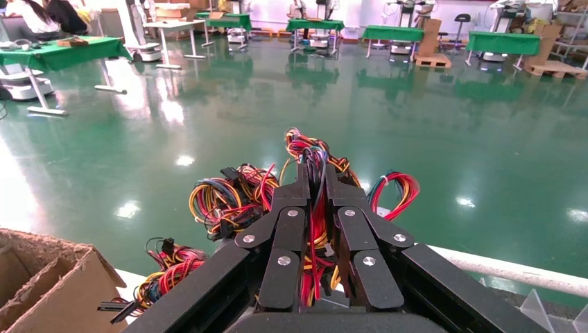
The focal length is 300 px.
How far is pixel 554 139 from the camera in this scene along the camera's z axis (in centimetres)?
320.6

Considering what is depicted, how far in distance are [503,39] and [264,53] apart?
186.07 inches

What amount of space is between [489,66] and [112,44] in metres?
6.484

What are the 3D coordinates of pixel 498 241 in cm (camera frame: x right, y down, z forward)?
(132.7, 47.2, 196.6)

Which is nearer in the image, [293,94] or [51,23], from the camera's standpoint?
[293,94]

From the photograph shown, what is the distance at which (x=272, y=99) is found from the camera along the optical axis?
12.944 feet

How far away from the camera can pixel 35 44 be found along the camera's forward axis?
301.9 centimetres

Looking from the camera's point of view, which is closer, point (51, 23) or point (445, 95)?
point (445, 95)

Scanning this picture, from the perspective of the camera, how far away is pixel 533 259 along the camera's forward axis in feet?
6.010

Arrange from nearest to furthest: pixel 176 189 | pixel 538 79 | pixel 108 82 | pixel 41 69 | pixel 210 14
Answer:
1. pixel 176 189
2. pixel 41 69
3. pixel 108 82
4. pixel 538 79
5. pixel 210 14

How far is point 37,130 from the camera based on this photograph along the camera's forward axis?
9.494 feet

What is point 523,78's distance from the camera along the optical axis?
5063 mm

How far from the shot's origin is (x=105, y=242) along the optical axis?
1.737m

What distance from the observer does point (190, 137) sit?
2865 mm

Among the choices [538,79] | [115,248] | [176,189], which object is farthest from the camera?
[538,79]

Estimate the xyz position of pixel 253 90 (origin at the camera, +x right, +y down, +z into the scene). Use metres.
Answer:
(-0.598, -1.104, 4.216)

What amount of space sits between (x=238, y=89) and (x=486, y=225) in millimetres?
3357

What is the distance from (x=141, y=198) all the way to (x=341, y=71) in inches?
169.14

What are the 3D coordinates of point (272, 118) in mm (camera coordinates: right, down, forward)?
(-263, -569, 3397)

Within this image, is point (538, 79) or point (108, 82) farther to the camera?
point (538, 79)

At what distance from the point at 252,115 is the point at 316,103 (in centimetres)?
97.6

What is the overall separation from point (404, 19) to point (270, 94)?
177.61 inches

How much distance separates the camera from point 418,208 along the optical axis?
225.8cm
